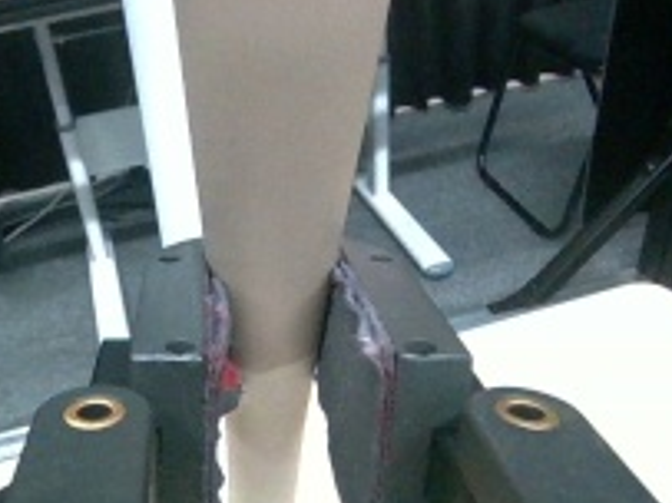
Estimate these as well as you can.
In camera coordinates, the tan tapered handle at <283, 130> has a depth of 0.08 metres.
Seen from the camera, pixel <4, 41> lies at a depth of 1.80 metres.
The real-world distance between pixel <537, 180> and the tan tapered handle at <283, 130> is approximately 2.08 metres.
Comparing pixel <316, 289> with pixel <8, 216>, the object at greater depth is pixel <8, 216>.
From the camera's viewpoint, the farther of pixel <104, 220> and pixel <524, 67> is pixel <524, 67>.
From the look of it, pixel <537, 180> is 2.08 metres from the camera.
The z-distance from the camera to pixel <518, 81> is 2.58 metres.
distance from pixel <4, 41> to pixel <8, 216> is roughly 0.48 metres
